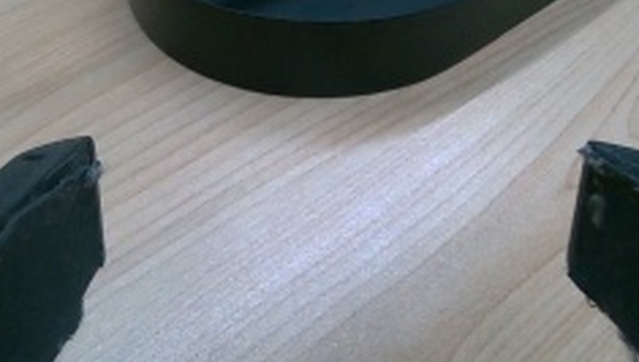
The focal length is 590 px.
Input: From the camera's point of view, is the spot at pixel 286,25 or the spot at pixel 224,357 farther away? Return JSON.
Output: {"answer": "spot at pixel 286,25"}
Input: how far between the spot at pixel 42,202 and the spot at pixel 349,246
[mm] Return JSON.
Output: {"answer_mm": 94}
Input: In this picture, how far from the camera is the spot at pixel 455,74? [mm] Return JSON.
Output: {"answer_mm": 198}
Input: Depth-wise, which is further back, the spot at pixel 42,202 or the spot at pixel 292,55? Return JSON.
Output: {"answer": "spot at pixel 292,55"}
